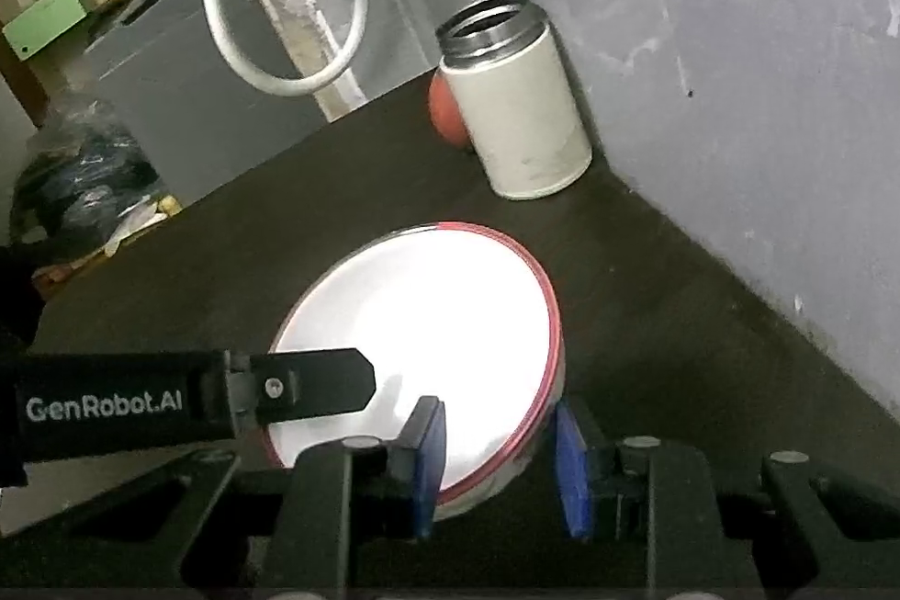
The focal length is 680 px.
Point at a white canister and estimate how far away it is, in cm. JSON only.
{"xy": [500, 60], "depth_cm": 35.3}
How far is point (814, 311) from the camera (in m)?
0.26
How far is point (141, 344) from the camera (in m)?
0.45
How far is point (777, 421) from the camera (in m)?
0.24
